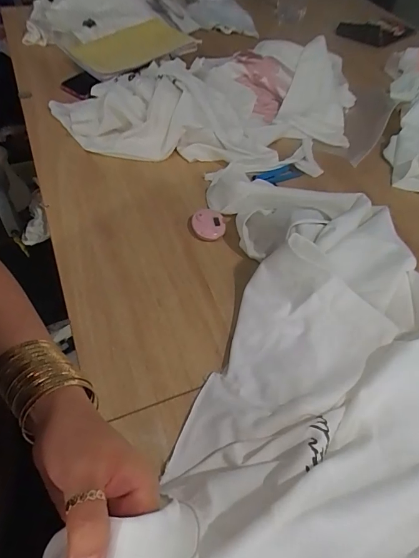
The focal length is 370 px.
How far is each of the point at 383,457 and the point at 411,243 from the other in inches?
13.55

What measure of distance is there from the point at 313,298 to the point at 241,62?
0.60m

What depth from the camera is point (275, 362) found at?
43.4 centimetres

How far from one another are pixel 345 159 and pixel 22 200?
0.88 meters

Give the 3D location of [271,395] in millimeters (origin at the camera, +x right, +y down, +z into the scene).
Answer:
(68, 127, 411)

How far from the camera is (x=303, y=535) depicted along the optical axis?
287 mm

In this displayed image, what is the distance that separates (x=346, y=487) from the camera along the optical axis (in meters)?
0.34

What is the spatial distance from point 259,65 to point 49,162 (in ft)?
1.52

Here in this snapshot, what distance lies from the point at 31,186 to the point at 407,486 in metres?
1.09

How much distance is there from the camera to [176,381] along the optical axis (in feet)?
1.39

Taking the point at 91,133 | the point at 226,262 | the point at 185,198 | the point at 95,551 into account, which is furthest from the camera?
the point at 91,133

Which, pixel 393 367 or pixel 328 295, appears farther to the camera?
pixel 328 295

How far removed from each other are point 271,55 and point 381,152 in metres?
0.32

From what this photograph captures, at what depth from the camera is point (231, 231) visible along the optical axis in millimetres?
574

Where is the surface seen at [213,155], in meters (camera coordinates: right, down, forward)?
(0.007, -0.224, 0.667)

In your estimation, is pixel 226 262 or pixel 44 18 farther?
pixel 44 18

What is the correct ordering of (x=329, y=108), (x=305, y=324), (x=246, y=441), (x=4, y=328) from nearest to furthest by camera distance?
(x=4, y=328) < (x=246, y=441) < (x=305, y=324) < (x=329, y=108)

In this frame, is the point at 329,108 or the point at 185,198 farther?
the point at 329,108

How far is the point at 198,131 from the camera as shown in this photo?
0.67 m

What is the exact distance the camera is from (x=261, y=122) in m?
0.73

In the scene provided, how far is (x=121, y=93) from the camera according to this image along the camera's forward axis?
2.232 ft

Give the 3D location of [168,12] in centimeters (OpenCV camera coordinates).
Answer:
(-11.6, -75.9, 104.2)

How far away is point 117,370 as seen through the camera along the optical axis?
42.8 cm
